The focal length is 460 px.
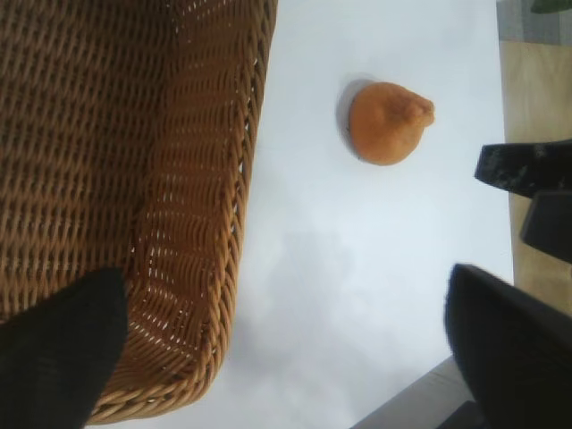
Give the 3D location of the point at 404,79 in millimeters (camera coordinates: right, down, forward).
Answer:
(121, -132, 499)

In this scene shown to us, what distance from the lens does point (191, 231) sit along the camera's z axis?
0.892ft

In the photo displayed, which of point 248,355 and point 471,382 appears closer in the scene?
point 471,382

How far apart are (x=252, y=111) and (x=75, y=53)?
0.359ft

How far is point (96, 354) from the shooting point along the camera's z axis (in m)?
0.107

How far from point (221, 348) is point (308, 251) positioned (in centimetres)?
18.4

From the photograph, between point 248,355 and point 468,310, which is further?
point 248,355

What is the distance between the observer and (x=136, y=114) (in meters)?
0.296

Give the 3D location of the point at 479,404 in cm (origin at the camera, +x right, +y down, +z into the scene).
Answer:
(4.4, 4.7, 10.9)

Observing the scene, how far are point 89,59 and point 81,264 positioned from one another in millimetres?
121

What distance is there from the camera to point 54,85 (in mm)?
265

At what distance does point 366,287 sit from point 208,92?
0.913ft

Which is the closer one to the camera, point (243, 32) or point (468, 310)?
point (468, 310)

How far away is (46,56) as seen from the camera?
0.261m

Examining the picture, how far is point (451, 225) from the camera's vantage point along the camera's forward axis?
1.869 feet

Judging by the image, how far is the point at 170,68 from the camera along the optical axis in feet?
1.007

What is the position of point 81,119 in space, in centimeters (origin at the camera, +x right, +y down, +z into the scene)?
(-12.4, -4.9, 27.5)

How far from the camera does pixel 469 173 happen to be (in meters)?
0.591

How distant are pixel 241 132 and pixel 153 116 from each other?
78 millimetres

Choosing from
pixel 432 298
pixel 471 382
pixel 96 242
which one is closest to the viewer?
pixel 471 382

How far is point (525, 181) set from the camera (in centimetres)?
25.8

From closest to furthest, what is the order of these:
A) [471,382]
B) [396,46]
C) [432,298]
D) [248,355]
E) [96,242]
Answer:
[471,382]
[96,242]
[248,355]
[396,46]
[432,298]

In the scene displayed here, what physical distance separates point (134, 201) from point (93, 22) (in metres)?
0.109
